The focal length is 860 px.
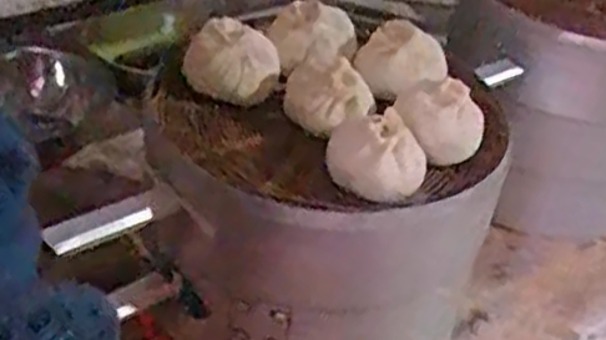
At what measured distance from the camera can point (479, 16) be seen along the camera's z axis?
920mm

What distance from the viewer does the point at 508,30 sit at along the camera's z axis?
86.4 centimetres

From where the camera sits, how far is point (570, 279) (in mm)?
877

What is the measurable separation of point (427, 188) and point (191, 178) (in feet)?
0.575

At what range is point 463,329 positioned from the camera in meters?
0.812

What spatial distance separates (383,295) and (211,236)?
12.7 cm

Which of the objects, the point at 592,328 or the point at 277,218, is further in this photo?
the point at 592,328

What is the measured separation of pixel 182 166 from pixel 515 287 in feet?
1.368

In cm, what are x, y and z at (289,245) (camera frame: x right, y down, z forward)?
(-0.9, 5.0, 56.9)

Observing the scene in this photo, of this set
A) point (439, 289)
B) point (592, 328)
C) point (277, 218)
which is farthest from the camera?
point (592, 328)

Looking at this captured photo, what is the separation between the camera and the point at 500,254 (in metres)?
0.877

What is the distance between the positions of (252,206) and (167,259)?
0.099 meters

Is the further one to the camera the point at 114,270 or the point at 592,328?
the point at 592,328

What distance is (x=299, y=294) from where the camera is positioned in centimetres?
58.5

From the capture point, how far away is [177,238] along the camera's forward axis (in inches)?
24.40

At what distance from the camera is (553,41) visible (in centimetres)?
82.1

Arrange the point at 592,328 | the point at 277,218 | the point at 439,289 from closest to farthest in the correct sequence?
1. the point at 277,218
2. the point at 439,289
3. the point at 592,328

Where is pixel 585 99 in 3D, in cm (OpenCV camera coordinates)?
(28.1, -7.1, 84.0)

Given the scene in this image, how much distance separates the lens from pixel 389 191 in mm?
584

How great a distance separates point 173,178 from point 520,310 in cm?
41.5

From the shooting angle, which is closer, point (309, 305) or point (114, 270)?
point (309, 305)

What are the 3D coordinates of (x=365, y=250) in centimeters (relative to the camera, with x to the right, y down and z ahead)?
(4.2, 5.4, 56.9)

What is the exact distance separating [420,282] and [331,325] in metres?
0.071
